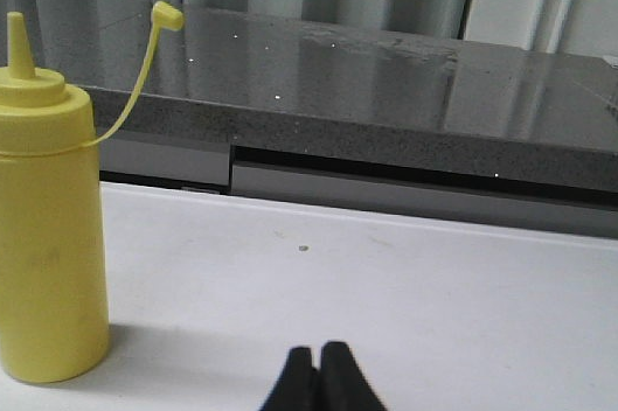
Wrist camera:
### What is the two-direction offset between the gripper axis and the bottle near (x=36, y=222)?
Left 144 mm, down 26 mm

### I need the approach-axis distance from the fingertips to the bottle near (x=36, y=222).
173 mm

